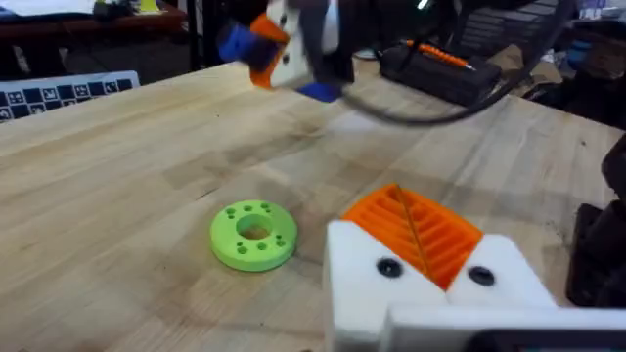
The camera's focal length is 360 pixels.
Estimate the distance between the camera and pixel x=154, y=268. I need it in inches. Digits only.
Answer: 13
Are the camera and pixel x=245, y=121 less than 40 inches apart? (yes/no)
Answer: Yes
How far apart are pixel x=154, y=268 and pixel x=457, y=130 in real space, point to point? I need it in inches. Digits only.
Answer: 22
What's the depth to pixel x=486, y=30? I need it in inches. Digits only.
Answer: 60
Which is further into the scene, pixel x=171, y=277 or pixel x=457, y=130?
Answer: pixel x=457, y=130
How far does the camera sit from pixel x=178, y=305? I need it in inches. Digits only.
Answer: 12
How distant is pixel x=171, y=277 from pixel x=486, y=30? I need it in inches. Digits only.
Answer: 65
How far from the camera would you say pixel x=335, y=149 is? I need it in inches. Digits only.
Answer: 22
